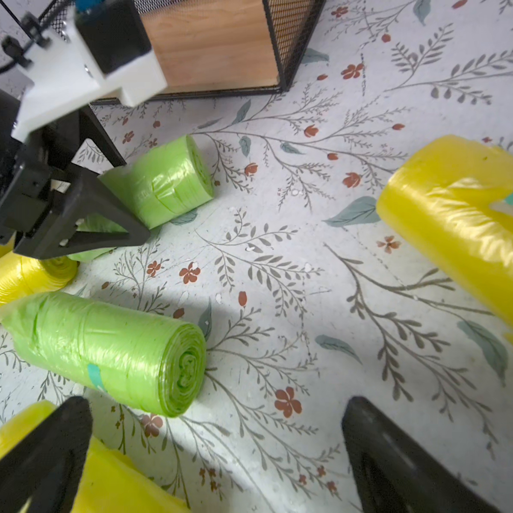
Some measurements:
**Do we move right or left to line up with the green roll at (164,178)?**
left

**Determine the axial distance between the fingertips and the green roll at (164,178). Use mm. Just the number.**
149

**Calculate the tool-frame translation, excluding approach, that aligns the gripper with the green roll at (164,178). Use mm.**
40 to the left and 38 up

